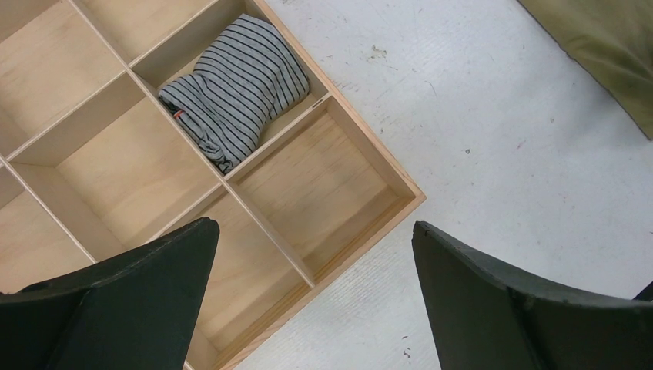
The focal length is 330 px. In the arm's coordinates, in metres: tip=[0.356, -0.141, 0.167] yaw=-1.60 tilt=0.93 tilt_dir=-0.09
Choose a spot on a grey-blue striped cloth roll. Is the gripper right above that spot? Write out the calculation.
Grey-blue striped cloth roll: pixel (246, 82)
Where the gripper would land: (305, 215)
Error right in the image ≈ -0.048 m
Error up in the image ≈ 0.103 m
Image right, in the arm's axes = (cos(yaw), sin(yaw)) = (cos(-1.60), sin(-1.60)) = (-0.029, -1.000)
Image up, in the arm's axes = (-sin(yaw), cos(yaw)) = (1.000, -0.029)
Move = error right * image right + error up * image up = -0.048 * (-0.029, -1.000) + 0.103 * (1.000, -0.029) = (0.104, 0.045) m
Goal = tip + move = (0.356, -0.141) + (0.104, 0.045) = (0.460, -0.096) m
Distance to move = sqrt(0.104^2 + 0.045^2) = 0.113 m
Lined up (within 0.02 m)? 0.113 >= 0.02, so no
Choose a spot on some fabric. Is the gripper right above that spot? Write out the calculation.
Fabric: pixel (601, 28)
Where the gripper would land: (305, 215)
Error right in the image ≈ 0.294 m
Error up in the image ≈ 0.189 m
Image right, in the arm's axes = (cos(yaw), sin(yaw)) = (cos(-1.60), sin(-1.60)) = (-0.029, -1.000)
Image up, in the arm's axes = (-sin(yaw), cos(yaw)) = (1.000, -0.029)
Move = error right * image right + error up * image up = 0.294 * (-0.029, -1.000) + 0.189 * (1.000, -0.029) = (0.180, -0.299) m
Goal = tip + move = (0.356, -0.141) + (0.180, -0.299) = (0.536, -0.440) m
Distance to move = sqrt(0.180^2 + (-0.299)^2) = 0.349 m
Lined up (within 0.02 m)? 0.349 >= 0.02, so no
